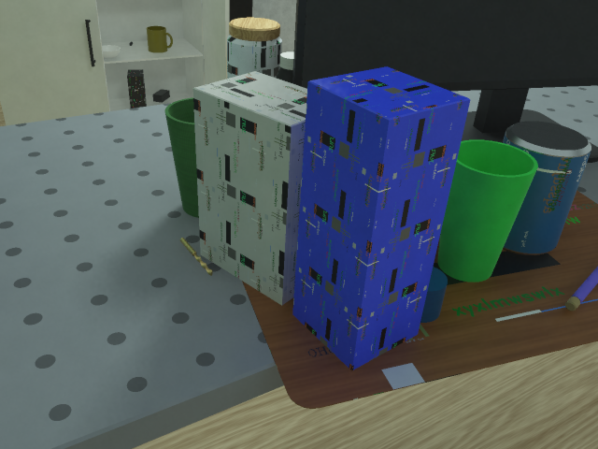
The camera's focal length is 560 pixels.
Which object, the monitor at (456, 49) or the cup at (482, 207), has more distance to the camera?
monitor
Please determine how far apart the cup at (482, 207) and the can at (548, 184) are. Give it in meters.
0.087
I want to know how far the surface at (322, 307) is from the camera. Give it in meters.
0.409
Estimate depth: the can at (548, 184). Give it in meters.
0.496
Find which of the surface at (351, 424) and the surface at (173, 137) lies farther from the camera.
surface at (351, 424)
